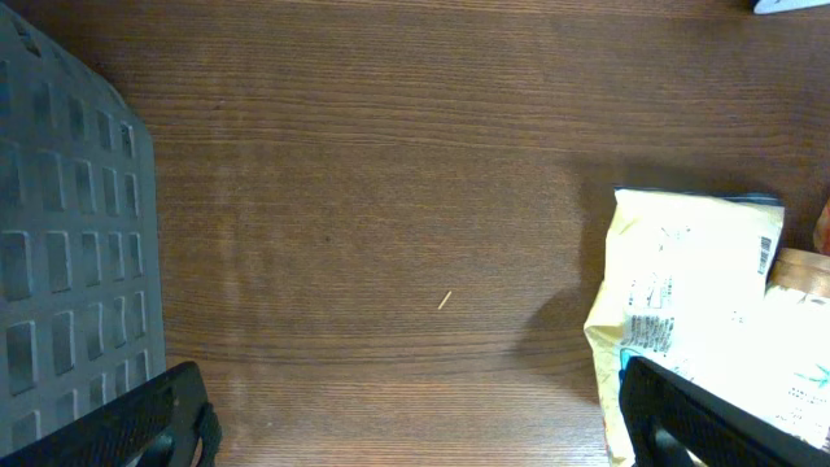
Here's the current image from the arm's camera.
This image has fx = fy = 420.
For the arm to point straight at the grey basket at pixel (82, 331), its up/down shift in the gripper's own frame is 5.9 centimetres down.
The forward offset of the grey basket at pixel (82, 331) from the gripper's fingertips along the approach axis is 9.0 centimetres.
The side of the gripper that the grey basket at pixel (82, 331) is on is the left.
